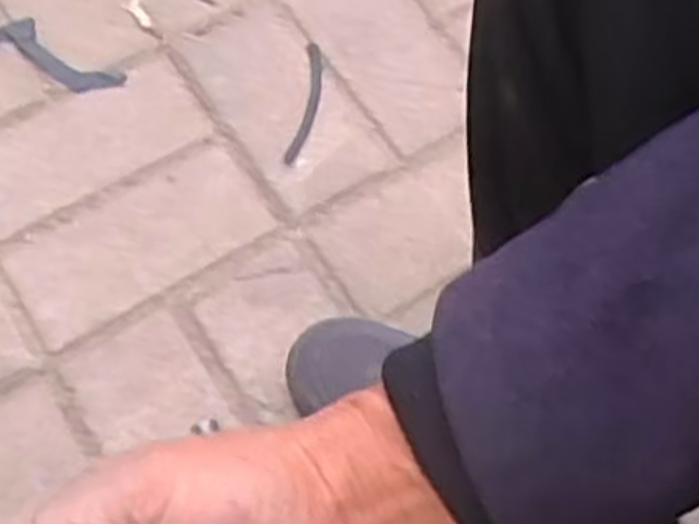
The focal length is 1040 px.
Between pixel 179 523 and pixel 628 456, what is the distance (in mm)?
136

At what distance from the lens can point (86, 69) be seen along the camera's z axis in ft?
2.735

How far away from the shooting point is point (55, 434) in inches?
27.60

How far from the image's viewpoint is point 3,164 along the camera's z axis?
78.6 centimetres

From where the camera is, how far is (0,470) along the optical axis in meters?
0.691

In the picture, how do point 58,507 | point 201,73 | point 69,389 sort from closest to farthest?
point 58,507 < point 69,389 < point 201,73

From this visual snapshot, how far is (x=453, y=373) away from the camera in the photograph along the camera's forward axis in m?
0.327

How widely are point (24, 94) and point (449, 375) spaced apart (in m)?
0.591

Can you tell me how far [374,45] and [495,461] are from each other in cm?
57.7

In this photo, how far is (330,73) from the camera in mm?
835

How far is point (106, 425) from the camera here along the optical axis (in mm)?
704

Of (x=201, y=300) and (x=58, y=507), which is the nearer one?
(x=58, y=507)

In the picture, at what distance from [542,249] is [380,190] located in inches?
18.09

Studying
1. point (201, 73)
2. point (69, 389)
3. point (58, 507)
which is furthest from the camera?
point (201, 73)

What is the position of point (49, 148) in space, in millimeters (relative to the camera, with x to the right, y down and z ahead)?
(-232, -88, 796)

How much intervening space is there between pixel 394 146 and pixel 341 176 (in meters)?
0.055

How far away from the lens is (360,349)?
68.7 cm

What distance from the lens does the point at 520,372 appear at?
31.7cm

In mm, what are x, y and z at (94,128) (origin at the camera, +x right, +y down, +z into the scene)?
(-200, -105, 809)

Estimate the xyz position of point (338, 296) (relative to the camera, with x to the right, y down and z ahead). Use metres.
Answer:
(-0.008, 0.024, 0.746)

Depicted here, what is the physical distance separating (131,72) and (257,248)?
19.2 centimetres
